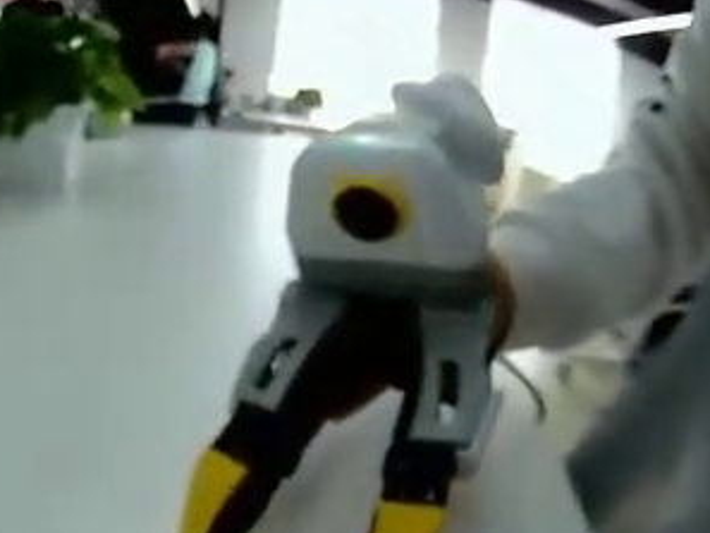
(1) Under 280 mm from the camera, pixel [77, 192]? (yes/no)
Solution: no
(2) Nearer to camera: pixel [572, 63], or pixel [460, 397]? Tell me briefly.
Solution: Weighing pixel [572, 63] against pixel [460, 397] for camera distance, the nearer is pixel [460, 397].
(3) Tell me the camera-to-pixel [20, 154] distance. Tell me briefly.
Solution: Measured from the camera, pixel [20, 154] is 604 mm away.
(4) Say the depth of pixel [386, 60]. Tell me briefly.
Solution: The camera is separated from pixel [386, 60] by 5093 mm.
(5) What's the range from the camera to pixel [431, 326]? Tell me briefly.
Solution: The distance between the lens and pixel [431, 326] is 191 mm.
